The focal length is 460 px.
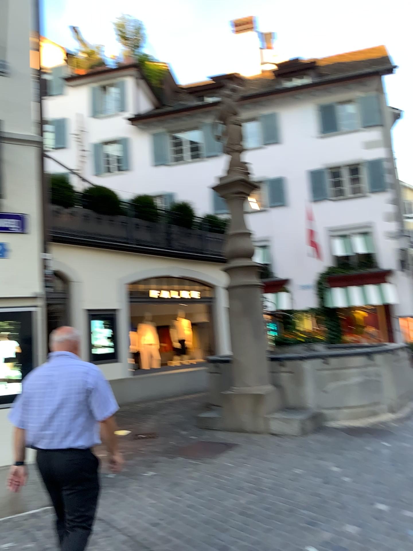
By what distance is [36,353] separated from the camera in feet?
15.4

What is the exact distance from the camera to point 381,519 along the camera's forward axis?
3.54m

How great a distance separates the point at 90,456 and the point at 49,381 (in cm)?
53

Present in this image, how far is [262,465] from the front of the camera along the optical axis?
4.80 meters

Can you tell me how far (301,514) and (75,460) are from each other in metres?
2.01

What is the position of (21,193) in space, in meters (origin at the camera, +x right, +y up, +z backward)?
(-1.90, 0.78, -4.72)

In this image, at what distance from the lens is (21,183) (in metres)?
4.72

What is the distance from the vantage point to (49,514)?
4.02m

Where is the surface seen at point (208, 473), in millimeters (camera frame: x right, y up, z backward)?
(32, -2069, -4633)

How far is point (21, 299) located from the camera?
15.0 feet

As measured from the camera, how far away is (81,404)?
109 inches

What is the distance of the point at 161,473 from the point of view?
15.5ft

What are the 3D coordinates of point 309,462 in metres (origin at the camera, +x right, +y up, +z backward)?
(1.09, -2.02, -4.77)

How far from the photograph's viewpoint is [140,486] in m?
4.44
